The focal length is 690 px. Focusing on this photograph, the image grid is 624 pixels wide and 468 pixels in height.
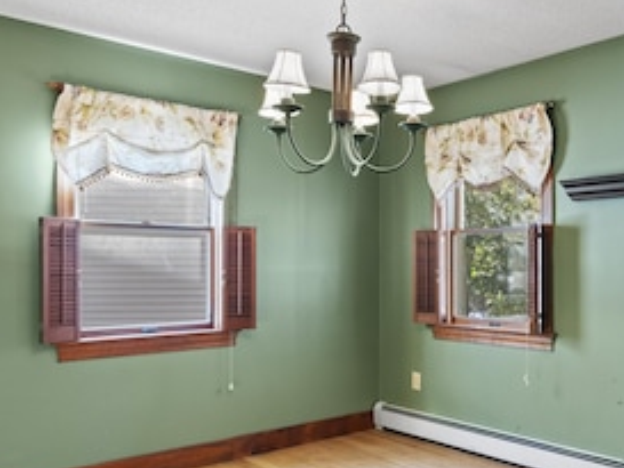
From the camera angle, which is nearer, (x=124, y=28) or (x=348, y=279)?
(x=124, y=28)

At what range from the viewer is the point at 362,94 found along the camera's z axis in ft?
9.02

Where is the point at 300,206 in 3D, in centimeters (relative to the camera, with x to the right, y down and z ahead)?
(-5, -18, 493)

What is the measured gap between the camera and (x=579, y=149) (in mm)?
3909

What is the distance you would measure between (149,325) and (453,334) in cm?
195

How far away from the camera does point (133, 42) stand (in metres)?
4.32

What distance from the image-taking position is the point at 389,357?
5.15 m

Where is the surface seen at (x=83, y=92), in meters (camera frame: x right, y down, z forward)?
(-1.20, -0.76, 4.11)

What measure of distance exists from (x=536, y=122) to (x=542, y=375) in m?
1.56

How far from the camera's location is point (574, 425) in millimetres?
3813

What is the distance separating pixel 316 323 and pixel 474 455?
144 centimetres

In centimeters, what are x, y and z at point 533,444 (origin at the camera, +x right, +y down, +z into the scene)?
(137, 131, 404)

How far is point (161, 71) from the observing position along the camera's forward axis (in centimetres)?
446

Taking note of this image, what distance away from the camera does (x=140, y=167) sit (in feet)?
14.1

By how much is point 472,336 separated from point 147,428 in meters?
2.09

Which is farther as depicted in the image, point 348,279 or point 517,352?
point 348,279

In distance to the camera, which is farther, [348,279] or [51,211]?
[348,279]

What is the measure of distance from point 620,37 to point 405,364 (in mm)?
2658

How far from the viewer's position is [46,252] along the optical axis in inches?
155

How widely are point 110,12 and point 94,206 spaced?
1074mm

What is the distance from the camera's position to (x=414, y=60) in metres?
4.38
